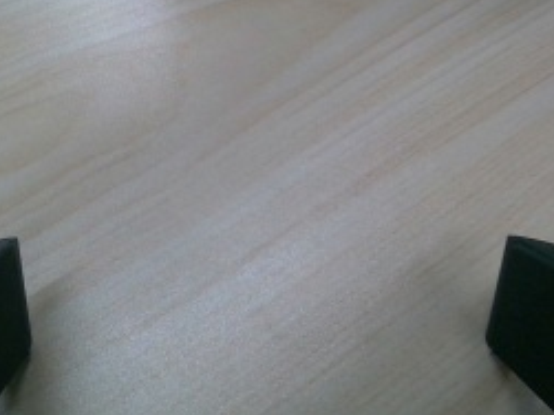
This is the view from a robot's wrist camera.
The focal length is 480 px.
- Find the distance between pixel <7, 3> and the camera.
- 12.7 cm
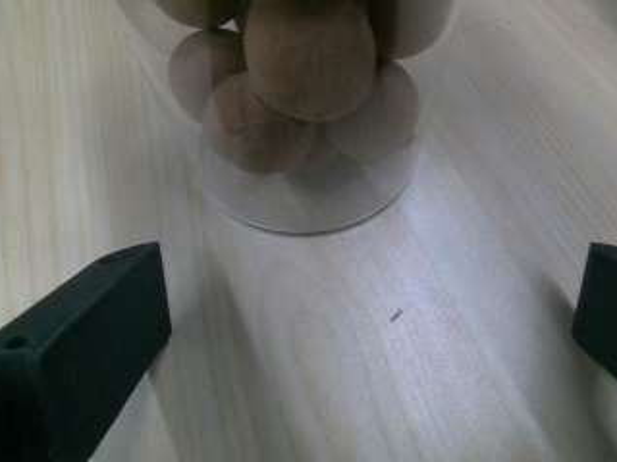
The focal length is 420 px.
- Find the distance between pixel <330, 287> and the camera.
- 13.1 cm
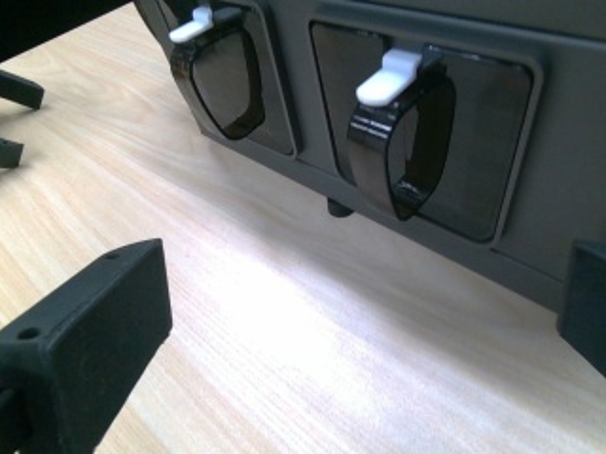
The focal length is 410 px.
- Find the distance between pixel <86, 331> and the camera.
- 6.7 cm
